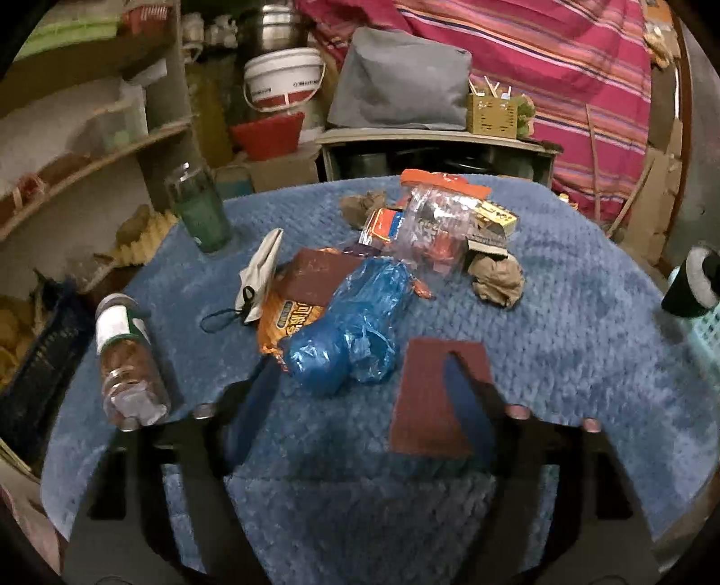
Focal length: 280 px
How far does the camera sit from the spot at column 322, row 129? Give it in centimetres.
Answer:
About 91.4 cm.
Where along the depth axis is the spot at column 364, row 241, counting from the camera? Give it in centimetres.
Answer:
It's about 27.8 cm away.
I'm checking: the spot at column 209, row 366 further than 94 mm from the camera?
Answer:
yes
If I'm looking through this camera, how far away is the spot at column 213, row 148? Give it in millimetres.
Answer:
Depth: 751 mm.
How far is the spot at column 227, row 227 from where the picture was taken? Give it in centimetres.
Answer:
It's roughly 32.7 cm from the lens.
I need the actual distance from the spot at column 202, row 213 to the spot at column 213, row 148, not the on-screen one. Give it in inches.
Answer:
Approximately 26.5 in.
